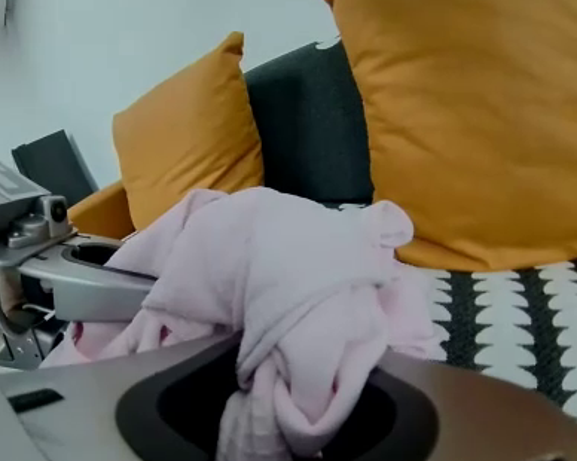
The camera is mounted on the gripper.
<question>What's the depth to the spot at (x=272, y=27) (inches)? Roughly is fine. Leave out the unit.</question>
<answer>14</answer>
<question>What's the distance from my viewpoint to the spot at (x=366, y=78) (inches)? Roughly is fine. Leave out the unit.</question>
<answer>7</answer>
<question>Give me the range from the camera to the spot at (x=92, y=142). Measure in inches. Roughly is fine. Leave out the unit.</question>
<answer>39</answer>
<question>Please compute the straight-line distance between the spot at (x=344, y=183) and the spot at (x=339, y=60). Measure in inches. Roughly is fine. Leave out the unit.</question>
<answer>8</answer>
